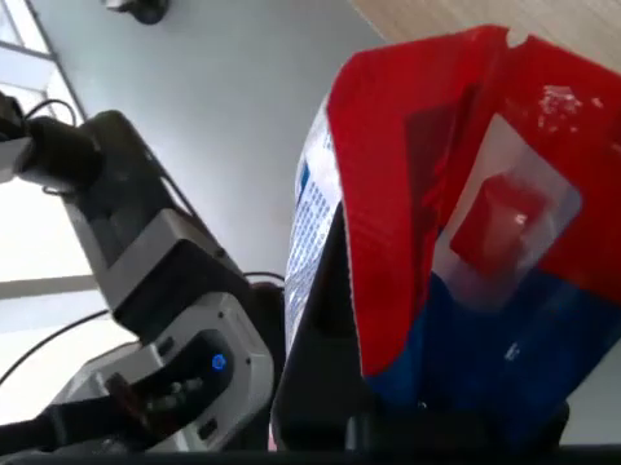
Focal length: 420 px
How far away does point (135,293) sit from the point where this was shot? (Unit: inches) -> 20.9 inches
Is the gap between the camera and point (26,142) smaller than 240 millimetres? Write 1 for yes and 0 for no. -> 0
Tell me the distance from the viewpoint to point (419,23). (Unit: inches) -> 14.9 inches
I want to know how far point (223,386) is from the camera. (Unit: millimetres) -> 467 millimetres
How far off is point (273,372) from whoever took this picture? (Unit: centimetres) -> 46.0 centimetres
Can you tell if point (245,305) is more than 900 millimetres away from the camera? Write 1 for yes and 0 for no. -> 0
